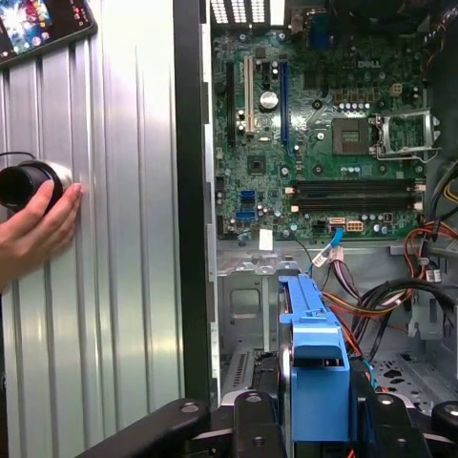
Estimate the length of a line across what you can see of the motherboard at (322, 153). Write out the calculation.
True span ≈ 22.9 cm
Edge pixels: (321, 36), (324, 236)
Apparent span = √((324 − 321)² + (236 − 36)²) = 200 px
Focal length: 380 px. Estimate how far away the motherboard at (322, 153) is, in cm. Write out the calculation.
Depth = focal length × true span ÷ apparent span = 380 × 22.9 ÷ 200 = 43.5 cm
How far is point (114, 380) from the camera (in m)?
0.46
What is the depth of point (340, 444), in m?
0.13
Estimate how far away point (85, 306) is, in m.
0.46
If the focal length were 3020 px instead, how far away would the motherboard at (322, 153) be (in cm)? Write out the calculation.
Depth = focal length × true span ÷ apparent span = 3020 × 22.9 ÷ 200 = 345.8 cm
